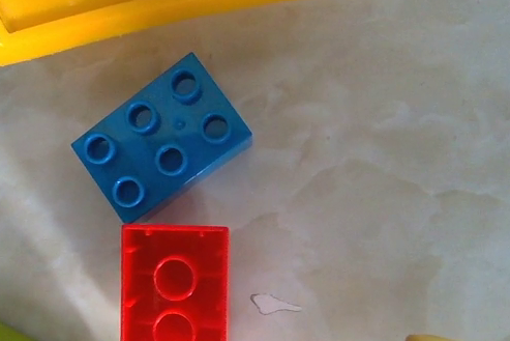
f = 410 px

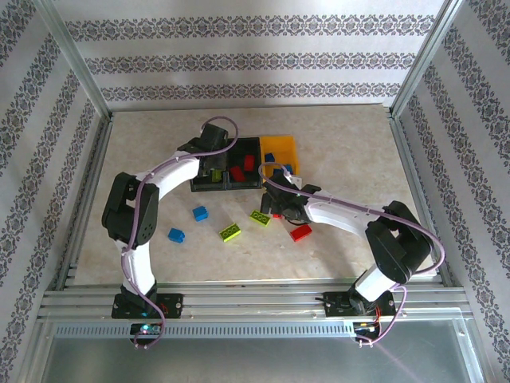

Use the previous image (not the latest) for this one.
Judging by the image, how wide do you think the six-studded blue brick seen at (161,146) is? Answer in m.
about 0.031 metres
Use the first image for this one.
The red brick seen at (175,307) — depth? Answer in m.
about 0.122 metres
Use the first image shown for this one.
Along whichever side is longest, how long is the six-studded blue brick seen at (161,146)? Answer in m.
about 0.047 metres
